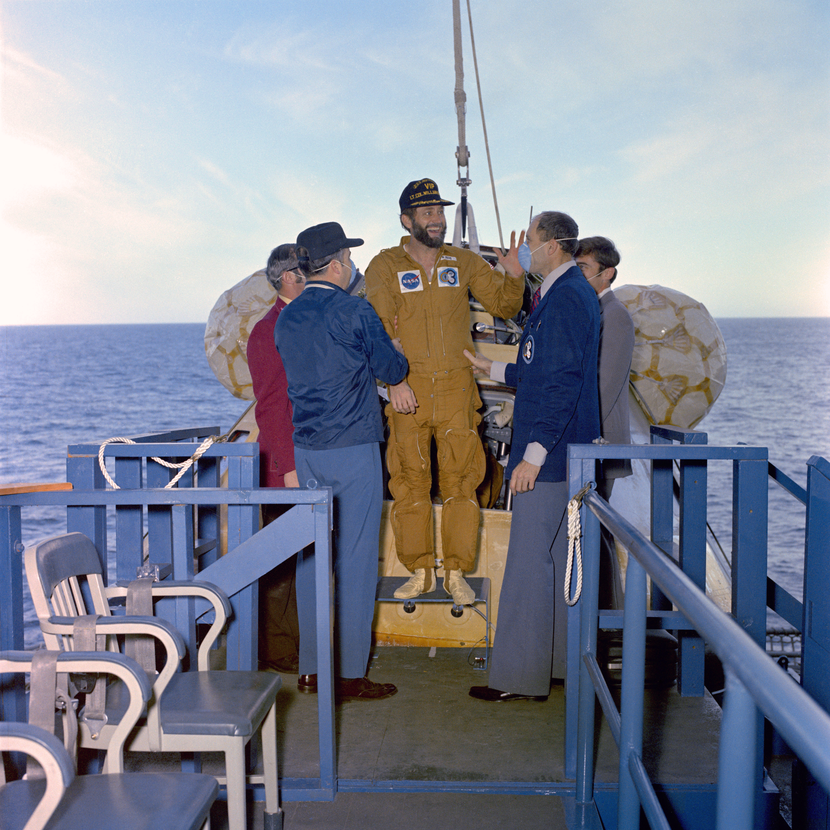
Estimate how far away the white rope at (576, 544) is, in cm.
255.1
